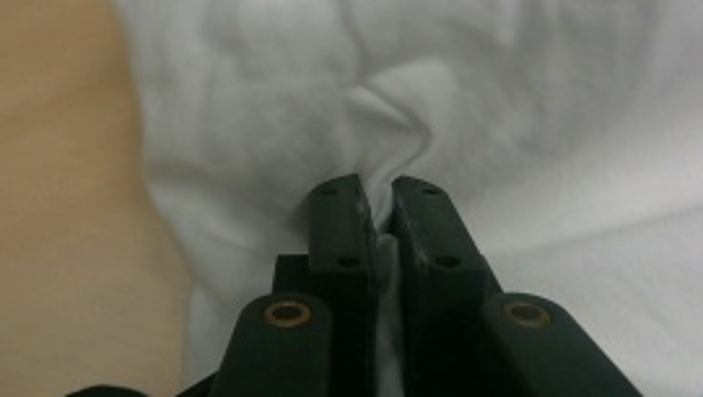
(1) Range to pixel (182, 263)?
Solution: 105 millimetres
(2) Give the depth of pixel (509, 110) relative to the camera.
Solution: 126 millimetres
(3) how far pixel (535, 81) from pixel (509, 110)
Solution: 10 millimetres
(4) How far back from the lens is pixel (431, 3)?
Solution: 138 millimetres
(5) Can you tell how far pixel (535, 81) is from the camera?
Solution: 130 millimetres
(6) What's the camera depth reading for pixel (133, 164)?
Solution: 120 millimetres
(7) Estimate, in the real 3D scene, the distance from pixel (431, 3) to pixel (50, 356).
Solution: 116 millimetres
